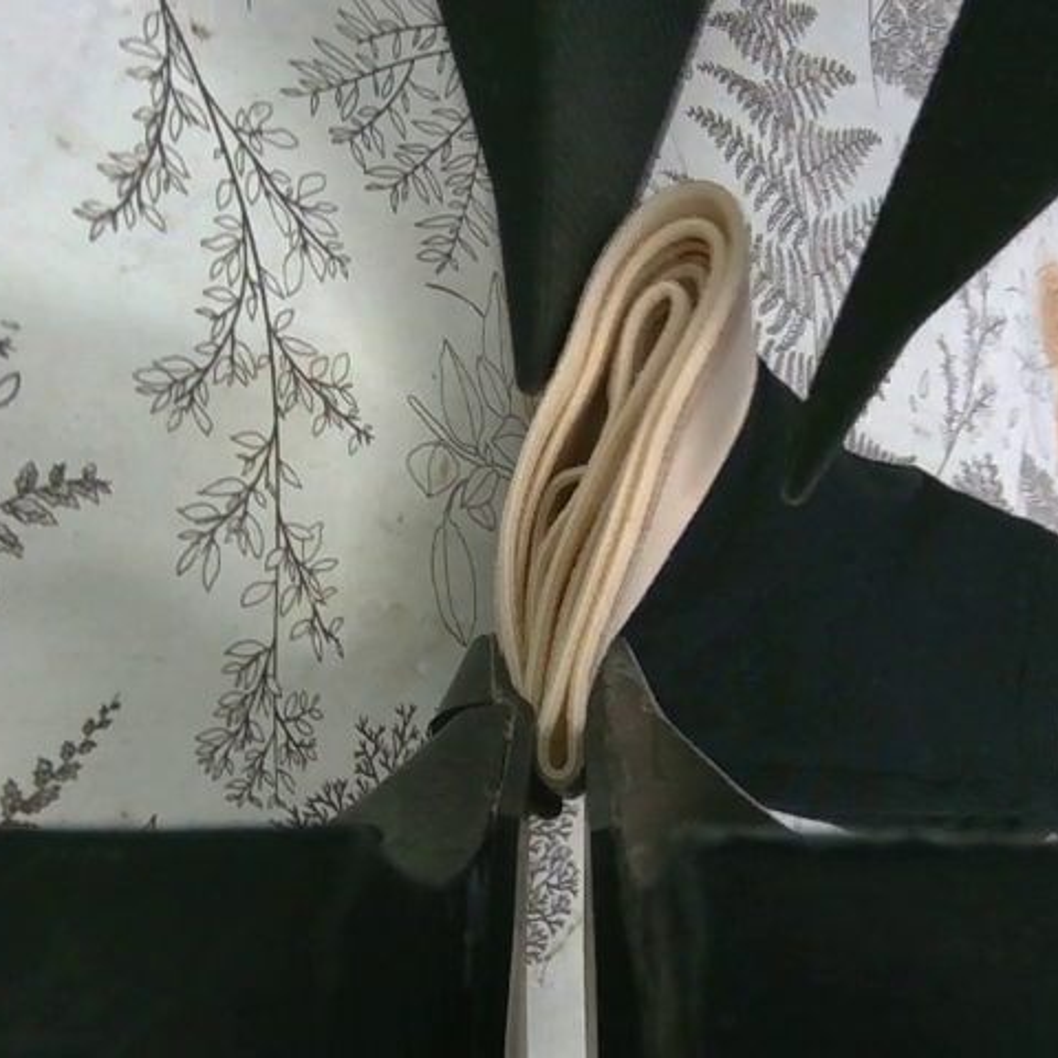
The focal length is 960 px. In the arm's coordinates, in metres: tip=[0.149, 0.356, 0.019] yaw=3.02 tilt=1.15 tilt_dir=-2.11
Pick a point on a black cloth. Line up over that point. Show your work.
Black cloth: pixel (856, 622)
Where the gripper would land: (497, 656)
Error right in the image ~ 0.103 m
Error up in the image ~ 0.008 m
Image right, in the arm's axes = (cos(yaw), sin(yaw)) = (cos(3.02), sin(3.02)) = (-0.993, 0.121)
Image up, in the arm's axes = (-sin(yaw), cos(yaw)) = (-0.121, -0.993)
Move = error right * image right + error up * image up = 0.103 * (-0.993, 0.121) + 0.008 * (-0.121, -0.993) = (-0.103, 0.005) m
New position = tip + move = (0.149, 0.356) + (-0.103, 0.005) = (0.046, 0.361) m
Length of the move = sqrt((-0.103)**2 + 0.005**2) = 0.103 m
Lined up before the move (within 0.02 m)? 0.103 >= 0.02, so no
